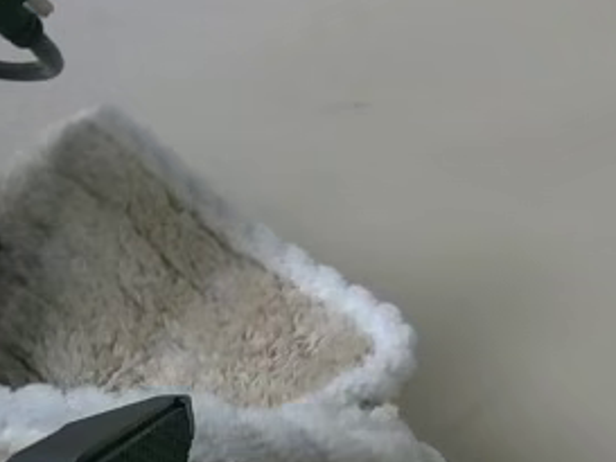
Input: Give the depth of the point at [161, 404] relative to the camera. Use metres.
Output: about 0.098 m
Input: From where this photo was taken, how far away is the point at [86, 280], in metres?
Output: about 0.214 m
Input: Distance between the point at [86, 280] and the point at [138, 136] please
Use metres.
Output: about 0.037 m
Input: What's the depth to the point at [138, 136], in metres?
Output: about 0.221 m
Input: How far does the point at [328, 460] lie from the point of view of this shot, in metres?
Output: about 0.136 m
